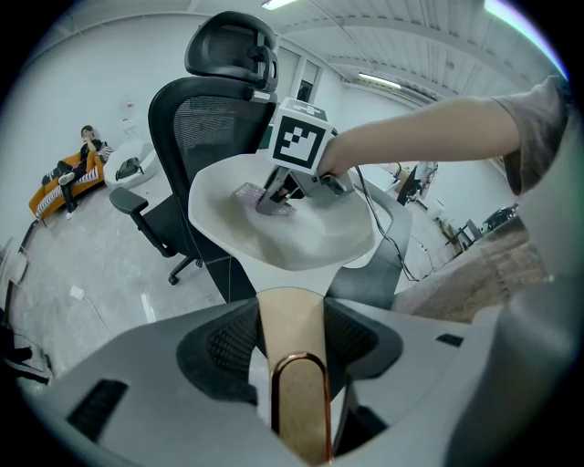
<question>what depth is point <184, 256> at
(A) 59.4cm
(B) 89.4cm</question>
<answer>B</answer>
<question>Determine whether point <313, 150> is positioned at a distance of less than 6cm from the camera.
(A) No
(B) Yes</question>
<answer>A</answer>
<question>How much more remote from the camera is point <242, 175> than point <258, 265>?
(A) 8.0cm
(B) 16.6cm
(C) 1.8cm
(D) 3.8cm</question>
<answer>B</answer>
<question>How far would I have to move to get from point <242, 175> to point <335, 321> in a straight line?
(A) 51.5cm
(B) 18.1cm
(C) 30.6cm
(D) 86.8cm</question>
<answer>C</answer>
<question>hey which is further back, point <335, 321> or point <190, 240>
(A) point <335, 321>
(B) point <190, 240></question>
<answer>B</answer>
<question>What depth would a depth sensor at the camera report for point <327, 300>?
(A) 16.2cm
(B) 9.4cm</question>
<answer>B</answer>
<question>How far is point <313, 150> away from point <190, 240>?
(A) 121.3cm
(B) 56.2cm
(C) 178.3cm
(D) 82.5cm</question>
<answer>B</answer>
